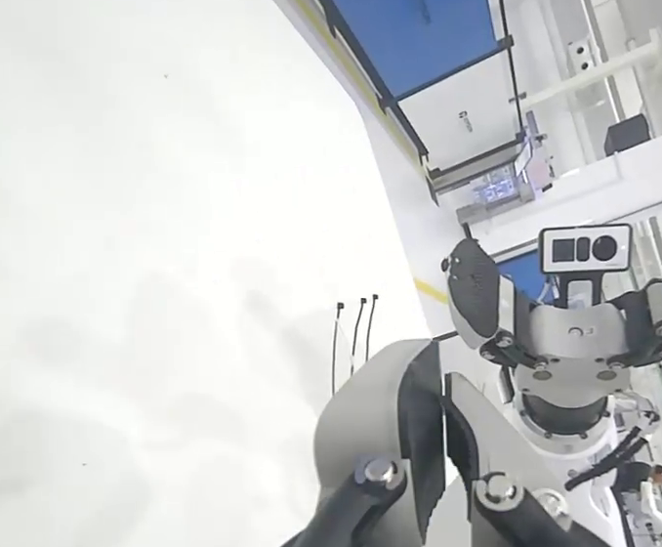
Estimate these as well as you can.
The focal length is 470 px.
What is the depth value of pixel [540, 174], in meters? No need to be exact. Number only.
3.77

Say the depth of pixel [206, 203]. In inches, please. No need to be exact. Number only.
13

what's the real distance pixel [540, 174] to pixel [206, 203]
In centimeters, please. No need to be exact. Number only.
401

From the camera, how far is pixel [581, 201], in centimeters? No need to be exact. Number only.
339

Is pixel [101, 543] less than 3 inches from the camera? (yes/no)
No.

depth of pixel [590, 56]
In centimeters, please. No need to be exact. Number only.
428

